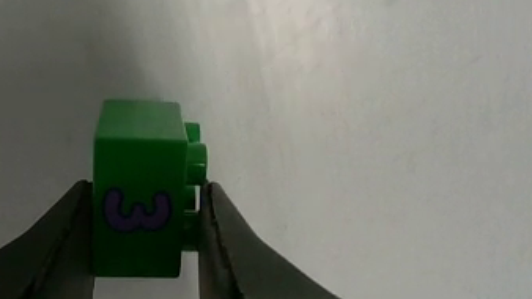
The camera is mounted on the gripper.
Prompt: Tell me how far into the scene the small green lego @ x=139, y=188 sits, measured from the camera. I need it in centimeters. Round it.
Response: 13

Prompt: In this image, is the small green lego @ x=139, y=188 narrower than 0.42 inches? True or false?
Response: False

